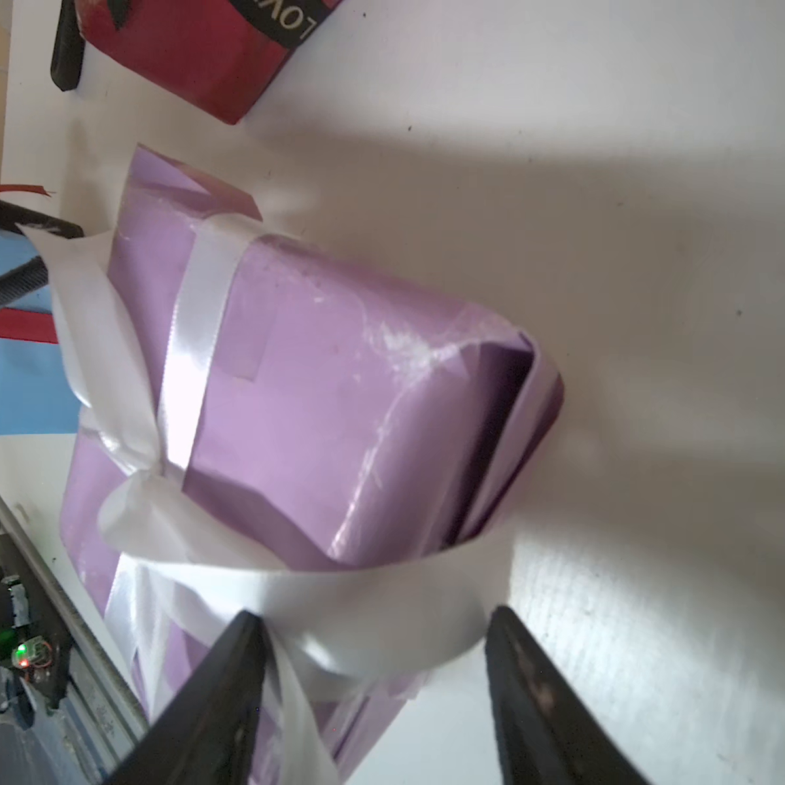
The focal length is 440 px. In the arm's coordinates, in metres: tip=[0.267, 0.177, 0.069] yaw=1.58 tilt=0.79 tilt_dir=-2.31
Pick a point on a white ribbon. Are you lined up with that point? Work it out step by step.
White ribbon: pixel (220, 581)
Spot straight below the gripper: (370, 635)
Gap right in the image ≈ -0.021 m
Gap up in the image ≈ 0.013 m
Image right, in the arm's axes = (cos(yaw), sin(yaw)) = (cos(1.58), sin(1.58)) = (-0.009, 1.000)
Image up, in the arm's axes = (-sin(yaw), cos(yaw)) = (-1.000, -0.009)
Move = gap right · image right + gap up · image up = -0.021 · (-0.009, 1.000) + 0.013 · (-1.000, -0.009) = (-0.013, -0.021) m
Target = tip + move = (0.267, 0.177) + (-0.013, -0.021) = (0.254, 0.156) m
Length of the move = √((-0.013)² + (-0.021)²) = 0.025 m
Lined up (within 0.02 m)? 0.025 ≥ 0.02, so no
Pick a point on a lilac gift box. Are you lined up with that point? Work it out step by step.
Lilac gift box: pixel (386, 399)
Spot straight below the gripper: (370, 635)
Gap right in the image ≈ 0.008 m
Gap up in the image ≈ 0.048 m
Image right, in the arm's axes = (cos(yaw), sin(yaw)) = (cos(1.58), sin(1.58)) = (-0.009, 1.000)
Image up, in the arm's axes = (-sin(yaw), cos(yaw)) = (-1.000, -0.009)
Move = gap right · image right + gap up · image up = 0.008 · (-0.009, 1.000) + 0.048 · (-1.000, -0.009) = (-0.048, 0.008) m
Target = tip + move = (0.267, 0.177) + (-0.048, 0.008) = (0.219, 0.185) m
Length of the move = √((-0.048)² + 0.008²) = 0.049 m
Lined up (within 0.02 m)? 0.049 ≥ 0.02, so no
